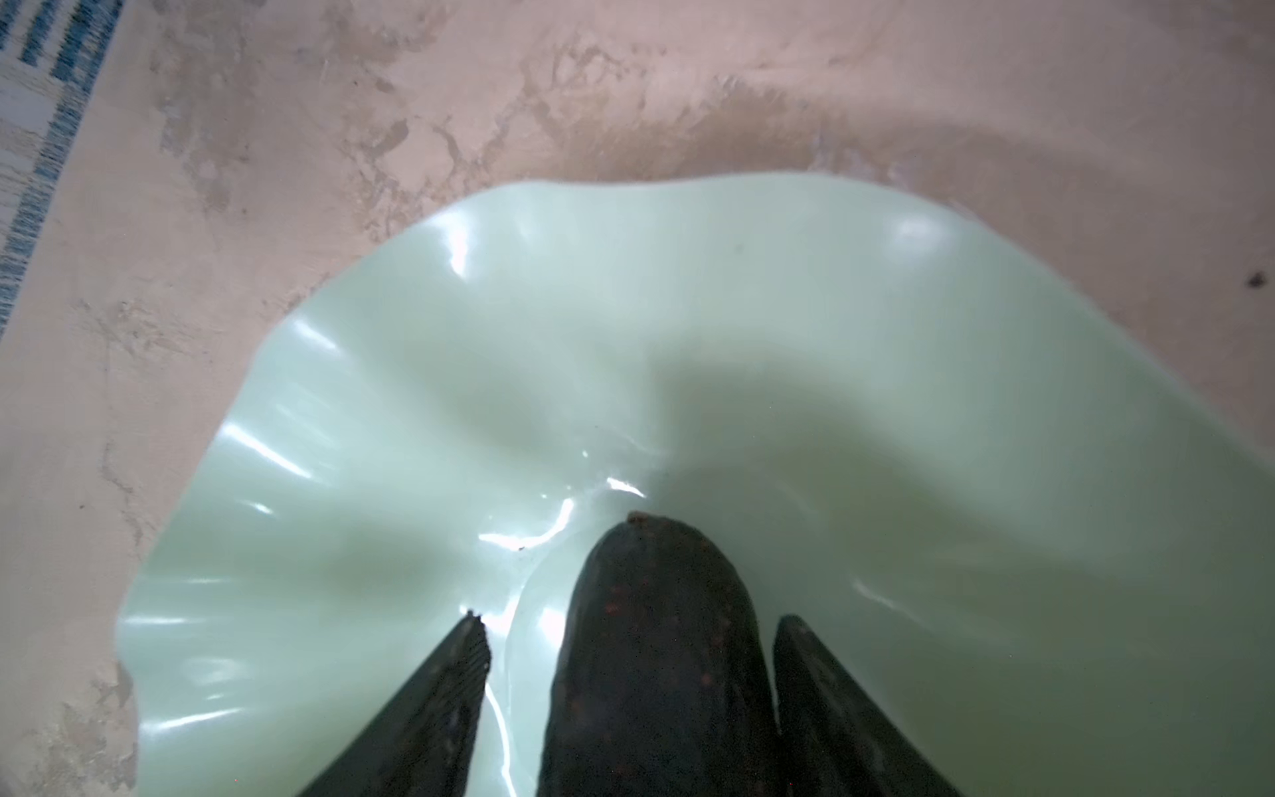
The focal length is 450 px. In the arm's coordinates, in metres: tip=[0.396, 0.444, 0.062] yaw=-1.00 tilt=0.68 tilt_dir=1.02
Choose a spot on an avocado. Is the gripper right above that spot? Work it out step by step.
Avocado: pixel (663, 689)
Going straight down, the gripper lands at: (625, 649)
Gap right in the image ≈ 0.012 m
Gap up in the image ≈ 0.000 m
Image right, in the arm's axes = (cos(yaw), sin(yaw)) = (cos(-1.00), sin(-1.00)) = (0.540, -0.841)
Image up, in the arm's axes = (-sin(yaw), cos(yaw)) = (0.841, 0.540)
Move = gap right * image right + gap up * image up = 0.012 * (0.540, -0.841) + 0.000 * (0.841, 0.540) = (0.006, -0.010) m
New position = tip + move = (0.396, 0.444) + (0.006, -0.010) = (0.402, 0.434) m
Distance to move = sqrt(0.006^2 + (-0.010)^2) = 0.012 m
Lined up (within 0.02 m)? 0.012 < 0.02, so yes
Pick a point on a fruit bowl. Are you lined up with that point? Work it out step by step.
Fruit bowl: pixel (483, 331)
Going straight down, the gripper lands at: (625, 649)
Gap right in the image ≈ -0.028 m
Gap up in the image ≈ 0.063 m
Image right, in the arm's axes = (cos(yaw), sin(yaw)) = (cos(-1.00), sin(-1.00)) = (0.540, -0.841)
Image up, in the arm's axes = (-sin(yaw), cos(yaw)) = (0.841, 0.540)
Move = gap right * image right + gap up * image up = -0.028 * (0.540, -0.841) + 0.063 * (0.841, 0.540) = (0.038, 0.058) m
New position = tip + move = (0.396, 0.444) + (0.038, 0.058) = (0.434, 0.502) m
Distance to move = sqrt(0.038^2 + 0.058^2) = 0.069 m
Lined up (within 0.02 m)? 0.069 >= 0.02, so no
